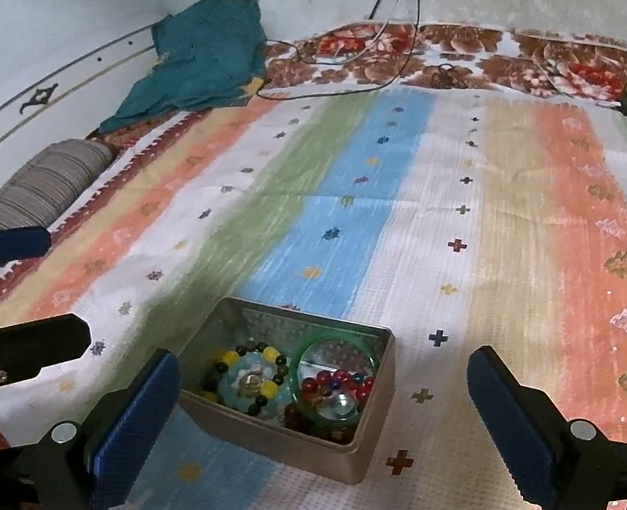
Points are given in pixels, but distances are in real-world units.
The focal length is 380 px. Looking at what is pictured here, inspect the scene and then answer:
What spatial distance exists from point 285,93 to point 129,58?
0.678m

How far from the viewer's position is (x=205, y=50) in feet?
3.027

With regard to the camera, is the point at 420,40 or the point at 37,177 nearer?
the point at 37,177

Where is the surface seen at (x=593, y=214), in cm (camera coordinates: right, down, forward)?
(33.0, -4.8, 35.5)

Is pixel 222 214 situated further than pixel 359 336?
Yes

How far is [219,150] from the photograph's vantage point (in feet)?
2.160

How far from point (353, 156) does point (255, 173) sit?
15.0 cm

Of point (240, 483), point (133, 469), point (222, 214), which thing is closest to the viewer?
point (133, 469)

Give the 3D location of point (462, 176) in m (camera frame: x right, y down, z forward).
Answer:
(0.192, -0.102, 0.454)

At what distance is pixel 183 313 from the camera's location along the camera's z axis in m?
0.372

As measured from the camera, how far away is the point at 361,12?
0.927 m

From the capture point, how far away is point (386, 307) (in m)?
0.336

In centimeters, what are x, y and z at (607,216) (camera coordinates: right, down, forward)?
(34.9, -4.6, 34.7)

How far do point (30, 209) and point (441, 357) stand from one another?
2.511 ft

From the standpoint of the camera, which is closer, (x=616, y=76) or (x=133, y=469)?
(x=133, y=469)

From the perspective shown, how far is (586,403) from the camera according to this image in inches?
8.52

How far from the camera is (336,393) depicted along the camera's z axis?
0.921 feet

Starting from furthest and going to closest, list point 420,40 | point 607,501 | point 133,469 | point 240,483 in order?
1. point 420,40
2. point 240,483
3. point 133,469
4. point 607,501

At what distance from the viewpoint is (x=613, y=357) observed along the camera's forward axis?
23.6 centimetres

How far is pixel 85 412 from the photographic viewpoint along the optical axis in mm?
291

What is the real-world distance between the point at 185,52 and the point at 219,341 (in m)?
0.953

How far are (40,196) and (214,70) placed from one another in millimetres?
547

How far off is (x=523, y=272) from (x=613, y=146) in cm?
36.9
